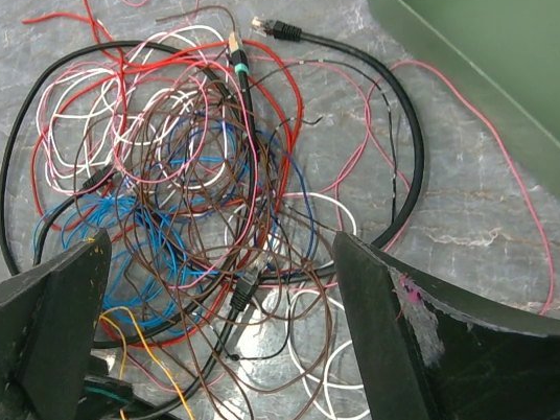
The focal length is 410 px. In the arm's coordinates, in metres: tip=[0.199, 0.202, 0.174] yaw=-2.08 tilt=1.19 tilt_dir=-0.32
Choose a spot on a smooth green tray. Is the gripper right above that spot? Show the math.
Smooth green tray: at (471, 2)
Going straight down, the gripper lands at: (315, 270)
Offset right in the picture ≈ 0.122 m
Offset up in the picture ≈ 0.181 m
Picture right, in the arm's axes = (cos(yaw), sin(yaw)) = (cos(-2.08), sin(-2.08)) = (-0.487, -0.873)
Picture up, in the arm's axes = (-sin(yaw), cos(yaw)) = (0.873, -0.487)
Move = offset right × picture right + offset up × picture up = 0.122 × (-0.487, -0.873) + 0.181 × (0.873, -0.487) = (0.099, -0.195) m
Target = tip + move = (0.199, 0.202) + (0.099, -0.195) = (0.298, 0.007) m
Distance to move = √(0.099² + (-0.195)²) = 0.219 m
Lined up (within 0.02 m)? 0.219 ≥ 0.02, so no
